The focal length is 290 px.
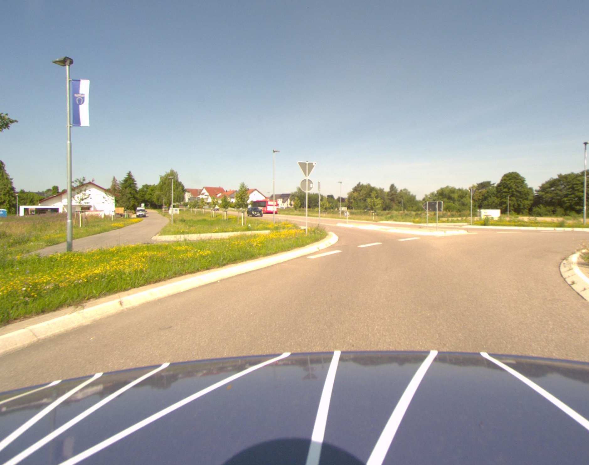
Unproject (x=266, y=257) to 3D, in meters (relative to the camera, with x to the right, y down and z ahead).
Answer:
(-0.73, 0.72, 8.73)

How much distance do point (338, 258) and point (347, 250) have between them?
5.36ft

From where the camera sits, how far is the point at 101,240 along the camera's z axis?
1872cm

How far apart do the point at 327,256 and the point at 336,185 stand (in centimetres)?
3060

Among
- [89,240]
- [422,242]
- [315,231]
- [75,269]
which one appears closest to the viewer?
[75,269]

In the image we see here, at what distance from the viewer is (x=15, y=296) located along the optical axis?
488 cm

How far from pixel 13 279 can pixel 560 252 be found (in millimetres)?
14106

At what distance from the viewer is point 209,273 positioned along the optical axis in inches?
277

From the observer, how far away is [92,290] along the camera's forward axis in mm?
5426

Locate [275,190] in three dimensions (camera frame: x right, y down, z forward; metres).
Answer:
(-1.42, -3.76, 25.22)

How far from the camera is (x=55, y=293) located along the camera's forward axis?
17.0 feet

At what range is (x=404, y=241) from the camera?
42.5 ft

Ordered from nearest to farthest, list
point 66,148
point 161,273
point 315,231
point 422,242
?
point 161,273, point 66,148, point 422,242, point 315,231

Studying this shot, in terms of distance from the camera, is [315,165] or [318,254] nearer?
[318,254]

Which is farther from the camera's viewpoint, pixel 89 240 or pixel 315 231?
pixel 89 240

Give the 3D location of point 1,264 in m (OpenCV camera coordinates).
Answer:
(-5.80, 0.60, 6.87)

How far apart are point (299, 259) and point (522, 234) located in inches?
544

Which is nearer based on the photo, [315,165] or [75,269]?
[75,269]

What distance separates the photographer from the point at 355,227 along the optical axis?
2288 cm

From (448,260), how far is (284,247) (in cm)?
516

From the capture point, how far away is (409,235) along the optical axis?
15531 millimetres

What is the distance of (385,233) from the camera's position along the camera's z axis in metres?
17.5

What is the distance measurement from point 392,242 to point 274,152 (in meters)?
15.5
